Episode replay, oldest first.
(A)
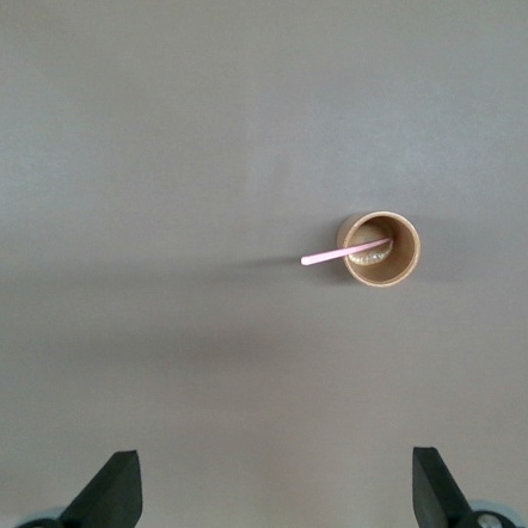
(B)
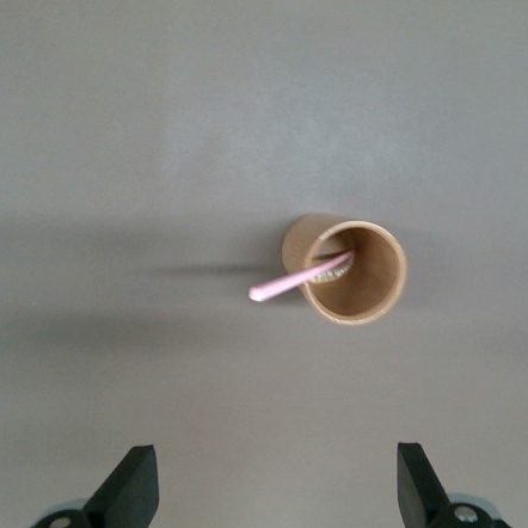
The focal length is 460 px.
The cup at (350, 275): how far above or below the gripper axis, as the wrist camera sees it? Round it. up by 4 cm
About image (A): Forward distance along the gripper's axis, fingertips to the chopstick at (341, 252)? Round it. 39 cm
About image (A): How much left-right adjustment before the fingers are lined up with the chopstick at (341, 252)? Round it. right by 5 cm
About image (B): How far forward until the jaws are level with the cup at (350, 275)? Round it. 29 cm
